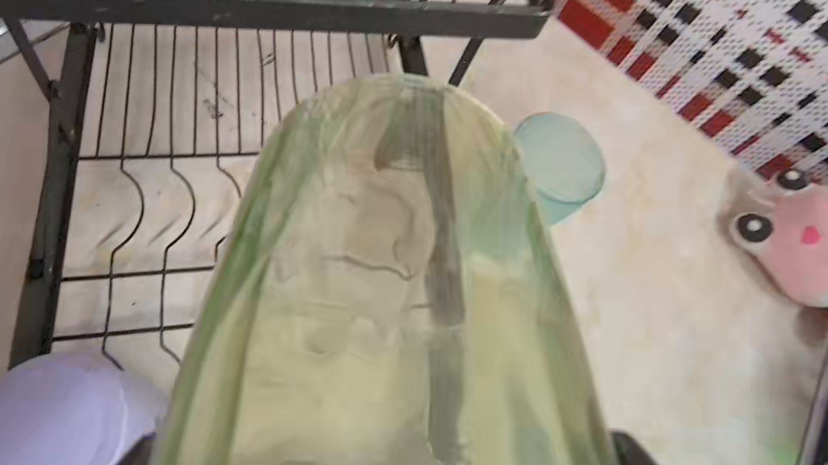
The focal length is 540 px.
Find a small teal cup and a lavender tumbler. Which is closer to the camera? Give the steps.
Small teal cup: at (558, 165), depth ≈ 40.6 cm
Lavender tumbler: at (47, 448), depth ≈ 21.1 cm
Depths: 21.1 < 40.6
Closer: lavender tumbler
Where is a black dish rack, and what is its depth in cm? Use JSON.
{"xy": [237, 5], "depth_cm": 22.4}
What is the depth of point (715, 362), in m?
0.47
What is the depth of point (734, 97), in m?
0.62
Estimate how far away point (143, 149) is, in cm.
44.7
